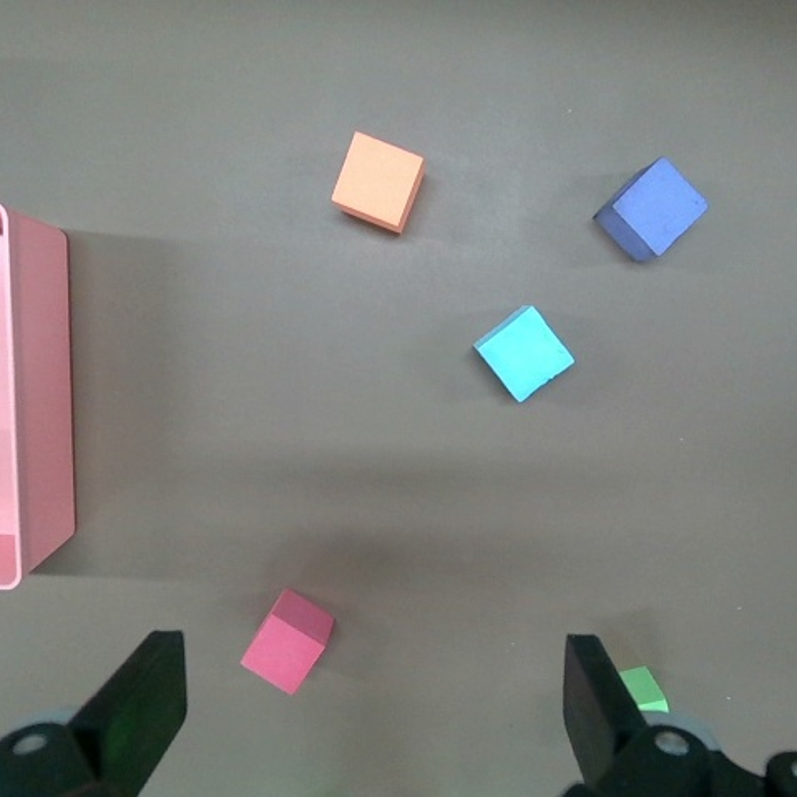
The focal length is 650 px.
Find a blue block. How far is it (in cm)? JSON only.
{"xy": [522, 349], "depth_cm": 54.8}
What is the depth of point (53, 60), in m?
0.57
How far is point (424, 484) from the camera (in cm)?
62.8
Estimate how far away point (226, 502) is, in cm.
63.2
